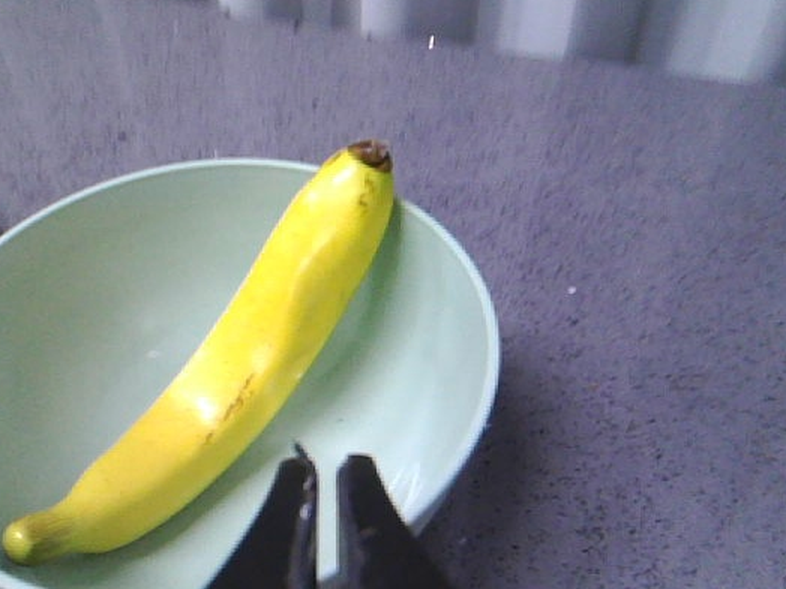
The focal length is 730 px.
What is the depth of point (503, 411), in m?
0.336
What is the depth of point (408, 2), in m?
0.607
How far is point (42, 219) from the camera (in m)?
0.300
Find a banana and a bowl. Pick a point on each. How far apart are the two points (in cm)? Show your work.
Banana: pixel (240, 376), depth ≈ 28.4 cm
Bowl: pixel (53, 339), depth ≈ 30.6 cm
Difference across the image ≈ 8.1 cm
Depth difference = 30.6 - 28.4 = 2.2 cm
Total distance = √(difference across the image² + depth difference²) = √(8.1² + 2.2²) = 8.4 cm
